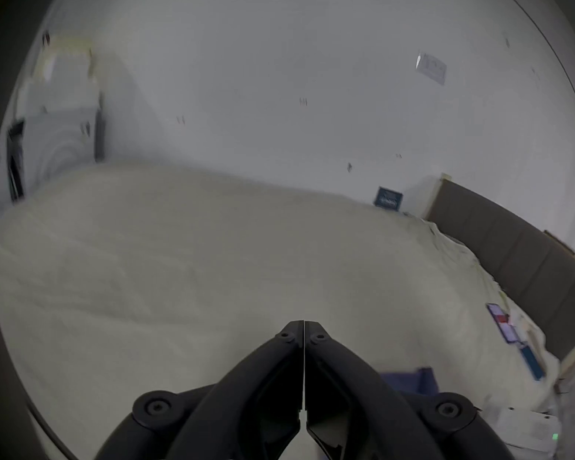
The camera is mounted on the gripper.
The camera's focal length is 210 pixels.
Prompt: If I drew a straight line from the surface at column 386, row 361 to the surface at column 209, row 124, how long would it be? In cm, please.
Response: 121.0 cm

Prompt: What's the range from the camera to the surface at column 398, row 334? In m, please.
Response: 0.335 m

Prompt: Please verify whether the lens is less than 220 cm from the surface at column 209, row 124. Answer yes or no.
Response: yes

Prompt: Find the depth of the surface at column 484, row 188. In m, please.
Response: 1.098 m

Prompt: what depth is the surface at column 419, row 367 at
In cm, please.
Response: 27.1 cm

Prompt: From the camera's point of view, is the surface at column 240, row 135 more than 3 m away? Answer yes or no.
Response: no

